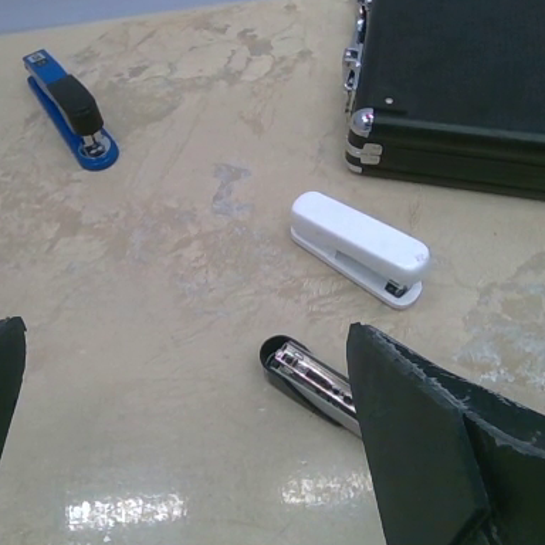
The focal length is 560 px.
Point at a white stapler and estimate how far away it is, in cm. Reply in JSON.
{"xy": [379, 257], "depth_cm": 36.2}
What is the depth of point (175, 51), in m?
0.570
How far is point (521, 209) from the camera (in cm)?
42.7
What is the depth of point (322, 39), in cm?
56.1
